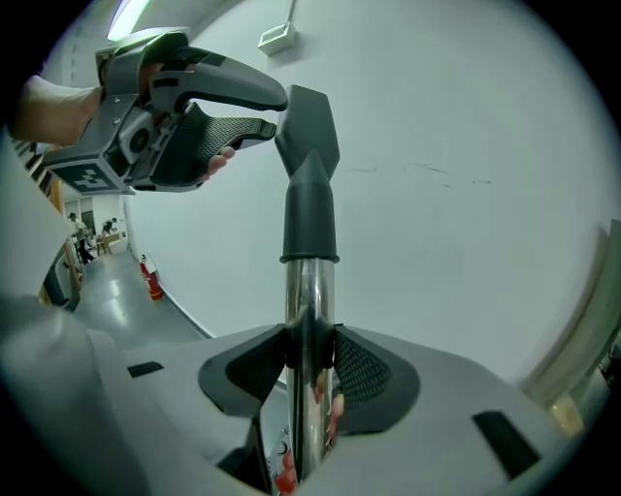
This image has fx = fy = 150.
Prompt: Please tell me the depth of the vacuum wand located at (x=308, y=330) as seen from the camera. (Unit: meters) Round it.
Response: Estimated at 0.09 meters.

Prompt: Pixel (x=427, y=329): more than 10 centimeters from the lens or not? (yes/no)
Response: yes

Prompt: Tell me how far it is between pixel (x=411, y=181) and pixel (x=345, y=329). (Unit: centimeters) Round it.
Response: roughly 26 centimeters

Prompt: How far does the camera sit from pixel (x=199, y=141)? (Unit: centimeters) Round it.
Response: Somewhere near 10 centimeters.

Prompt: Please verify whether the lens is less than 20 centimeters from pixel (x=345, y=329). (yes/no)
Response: yes

